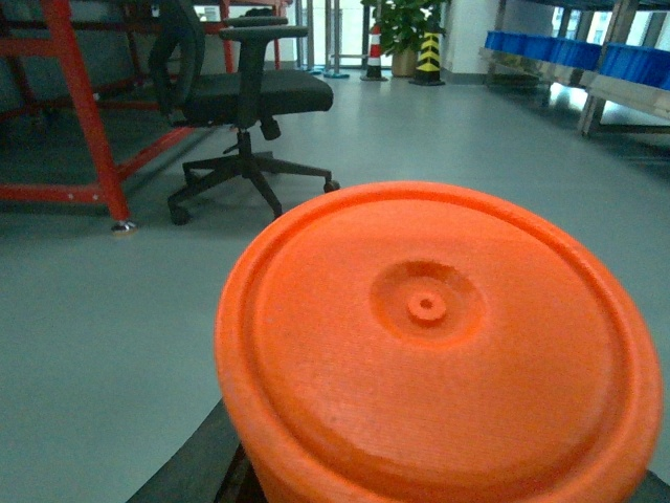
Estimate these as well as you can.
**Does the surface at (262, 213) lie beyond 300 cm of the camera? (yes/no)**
no

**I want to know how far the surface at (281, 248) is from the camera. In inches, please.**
2.6

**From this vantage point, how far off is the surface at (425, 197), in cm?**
7.1

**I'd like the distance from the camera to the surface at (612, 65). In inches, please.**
80.6

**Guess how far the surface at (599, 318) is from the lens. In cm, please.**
6.2

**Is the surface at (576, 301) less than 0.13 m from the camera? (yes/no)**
yes

